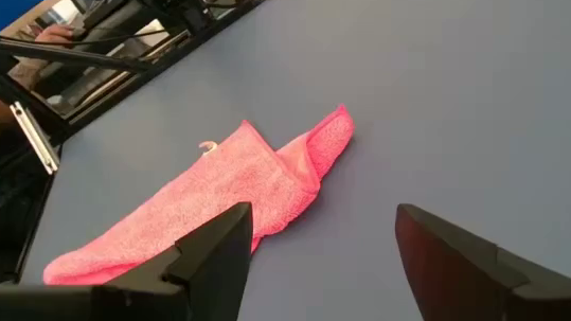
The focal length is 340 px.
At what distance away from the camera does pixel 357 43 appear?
0.42 metres

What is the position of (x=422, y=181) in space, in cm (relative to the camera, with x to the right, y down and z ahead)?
(10.0, 1.6, 25.0)

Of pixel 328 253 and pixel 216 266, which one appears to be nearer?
pixel 216 266

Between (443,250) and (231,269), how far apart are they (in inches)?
1.93

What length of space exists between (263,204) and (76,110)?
2.050ft

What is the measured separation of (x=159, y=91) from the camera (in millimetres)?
643

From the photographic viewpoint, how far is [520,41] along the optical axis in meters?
0.29

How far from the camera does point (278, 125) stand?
1.266 feet

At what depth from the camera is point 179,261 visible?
0.218ft

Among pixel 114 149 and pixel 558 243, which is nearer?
pixel 558 243

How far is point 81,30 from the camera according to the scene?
0.98 m

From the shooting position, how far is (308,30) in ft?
1.67

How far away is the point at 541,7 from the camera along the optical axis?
0.31 meters

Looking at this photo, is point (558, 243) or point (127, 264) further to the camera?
point (127, 264)

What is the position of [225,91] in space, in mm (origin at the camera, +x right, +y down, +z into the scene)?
(-89, -102, 508)

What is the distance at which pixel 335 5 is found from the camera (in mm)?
521

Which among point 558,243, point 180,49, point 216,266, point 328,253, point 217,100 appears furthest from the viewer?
point 180,49

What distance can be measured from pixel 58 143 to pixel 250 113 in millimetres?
508

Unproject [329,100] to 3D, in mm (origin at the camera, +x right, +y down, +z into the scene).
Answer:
(48, -65, 371)

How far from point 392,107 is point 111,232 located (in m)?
0.33

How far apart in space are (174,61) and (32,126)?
0.28 metres

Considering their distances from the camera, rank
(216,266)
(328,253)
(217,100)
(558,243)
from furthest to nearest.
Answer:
(217,100)
(328,253)
(558,243)
(216,266)

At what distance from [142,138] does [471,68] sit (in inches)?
18.05
